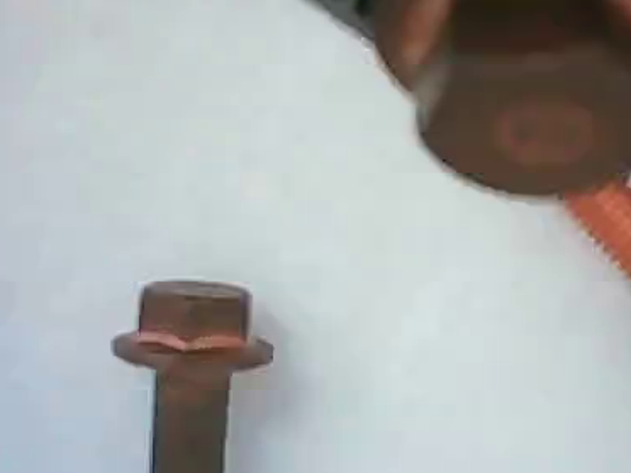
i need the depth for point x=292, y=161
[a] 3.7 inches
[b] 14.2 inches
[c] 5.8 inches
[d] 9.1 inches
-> [d]
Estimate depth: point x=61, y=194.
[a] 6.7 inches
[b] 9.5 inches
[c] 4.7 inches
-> [b]
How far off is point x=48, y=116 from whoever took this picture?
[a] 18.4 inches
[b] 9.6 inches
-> [b]
